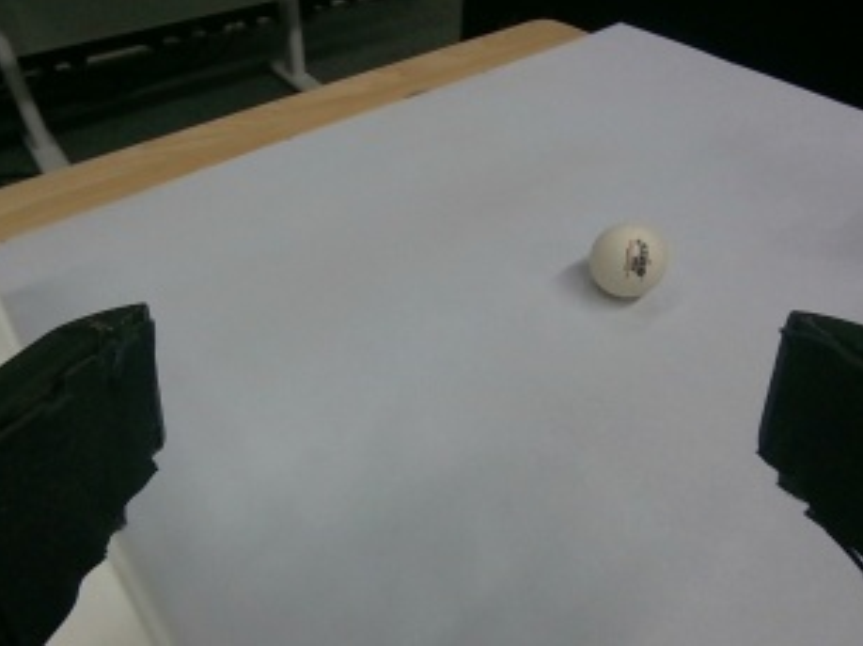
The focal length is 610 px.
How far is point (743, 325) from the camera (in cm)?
32.5
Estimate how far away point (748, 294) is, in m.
0.343
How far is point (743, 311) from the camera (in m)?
0.333
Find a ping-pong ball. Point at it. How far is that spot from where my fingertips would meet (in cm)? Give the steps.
Where the fingertips would meet: pixel (455, 348), depth ≈ 11.4 cm
Ping-pong ball: pixel (630, 252), depth ≈ 31.3 cm
Ahead = object depth - fingertip depth = 31.3 - 11.4 = 19.9 cm
Right of the fingertips ≈ 10.6 cm
Down from the fingertips ≈ -3.6 cm
Distance = √(ahead² + right² + down²) = √(19.9² + 10.6² + (-3.6)²) = 22.8 cm
